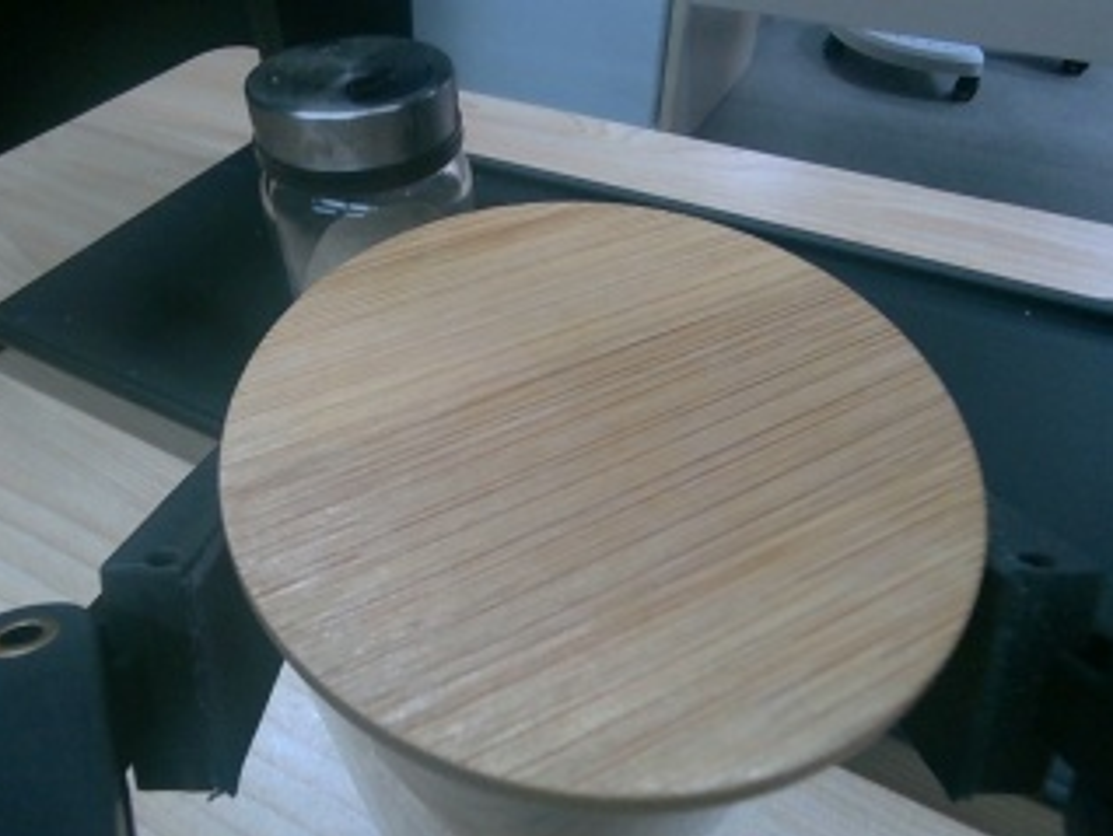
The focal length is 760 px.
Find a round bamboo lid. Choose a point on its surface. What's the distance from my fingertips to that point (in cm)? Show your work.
Where the fingertips would meet: at (552, 464), depth ≈ 11.2 cm
Round bamboo lid: at (603, 480), depth ≈ 6.9 cm
Ahead = object depth − fingertip depth = 6.9 − 11.2 = -4.3 cm
Right of the fingertips ≈ 0.1 cm
Down from the fingertips ≈ -0.1 cm
Straight-line distance = √(ahead² + right² + down²) = √((-4.3)² + 0.1² + (-0.1)²) = 4.3 cm
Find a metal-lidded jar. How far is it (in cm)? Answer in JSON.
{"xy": [355, 148], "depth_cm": 17.8}
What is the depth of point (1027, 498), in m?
0.221
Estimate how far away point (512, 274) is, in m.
0.087
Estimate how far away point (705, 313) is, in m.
0.083
